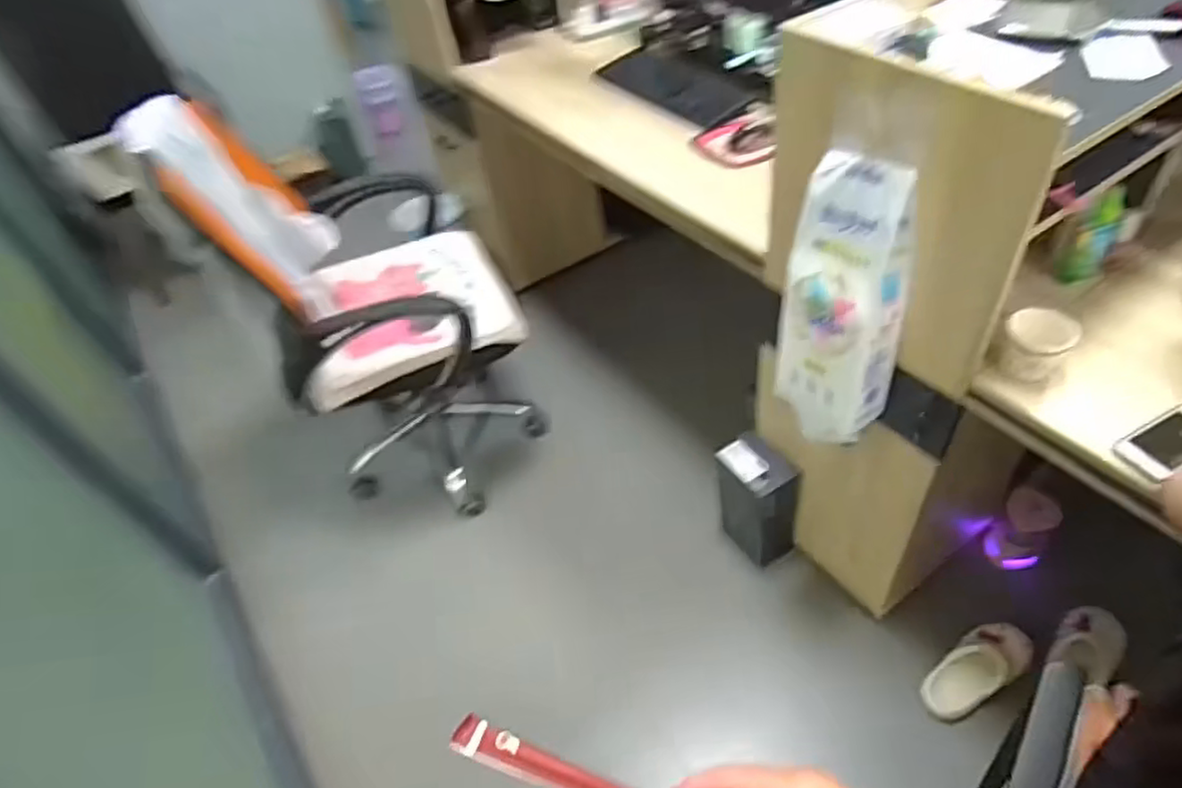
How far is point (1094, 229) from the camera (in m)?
0.97
